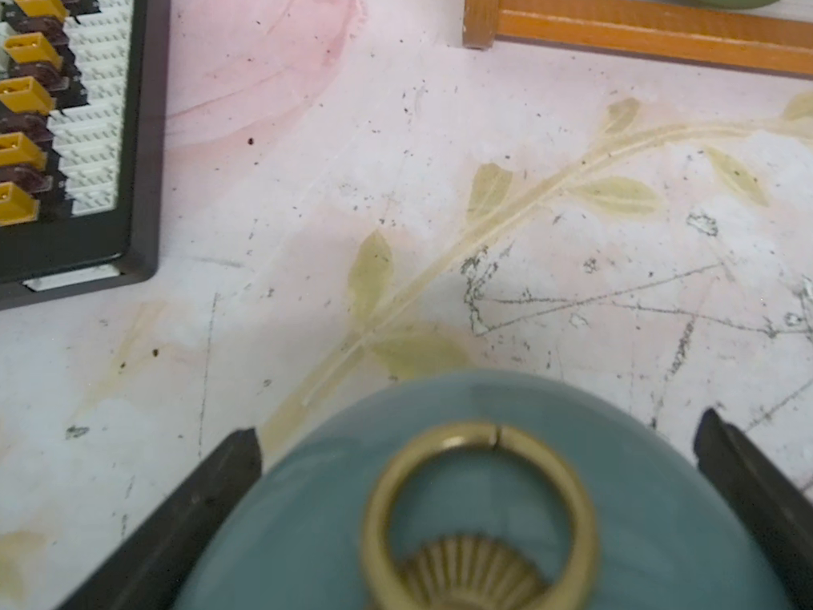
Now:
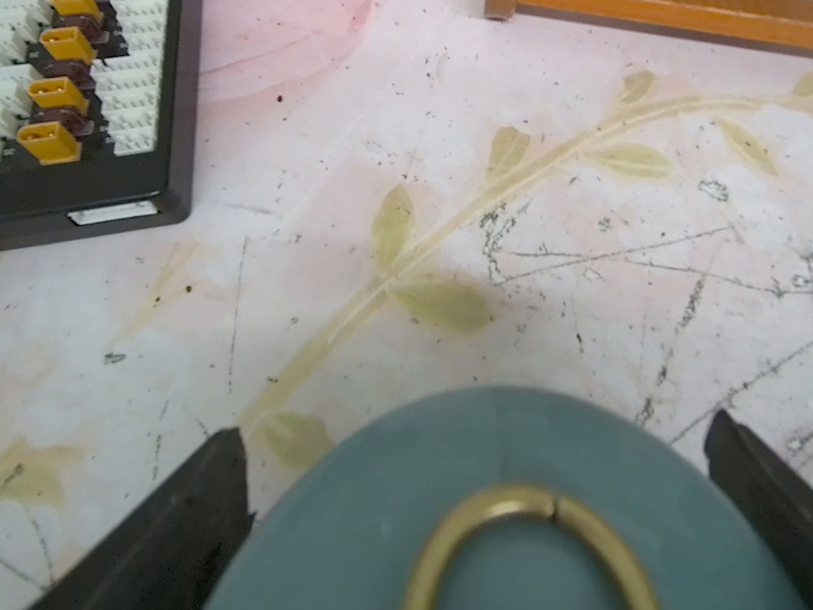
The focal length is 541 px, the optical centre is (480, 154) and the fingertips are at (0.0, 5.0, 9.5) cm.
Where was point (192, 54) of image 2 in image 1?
[157, 97]
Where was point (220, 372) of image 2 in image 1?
[189, 442]
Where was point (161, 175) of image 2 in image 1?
[122, 236]
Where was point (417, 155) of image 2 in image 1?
[395, 197]
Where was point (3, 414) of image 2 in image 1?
out of view
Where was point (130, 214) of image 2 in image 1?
[90, 278]
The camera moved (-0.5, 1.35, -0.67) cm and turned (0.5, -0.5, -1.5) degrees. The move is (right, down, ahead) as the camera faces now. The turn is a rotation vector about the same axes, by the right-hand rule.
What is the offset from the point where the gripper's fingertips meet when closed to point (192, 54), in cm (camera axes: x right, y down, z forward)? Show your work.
In image 1: (157, 97)
Lens distortion: small, but non-square pixels can throw off triangulation
Estimated depth: about 18.4 cm
Right of the camera: about -9.8 cm
Down from the camera: about -3.2 cm
Offset = (right, down, depth) - fingertips = (-9.8, -3.2, 18.4) - (0.0, 5.0, 9.5) = (-9.8, -8.2, 8.9) cm
If I closed now, would that point be between the fingertips? no
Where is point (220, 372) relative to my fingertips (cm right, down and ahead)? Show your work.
In image 1: (189, 442)
Lens distortion: small
Corrected for the turn = (189, 442) rotated by (-0.5, 0.5, 1.5) degrees = (186, 439)
Disparity in y = 439 - 372 = 67 px
Pixels from centre = 439 - 154 = 285 px
Depth = (focal length * move down - pixels from centre * move ahead) / disparity = (541 * 1.35 - 285 * (-0.67)) / 67 = (730.35 - (-190.95)) / 67 = 921.3 / 67 = 13.8 cm
Right of the camera: about -6.6 cm
Down from the camera: about 5.2 cm
Offset = (right, down, depth) - fingertips = (-6.6, 5.2, 13.8) - (0.0, 5.0, 9.5) = (-6.6, 0.2, 4.3) cm
If I closed now, would that point be between the fingertips? no
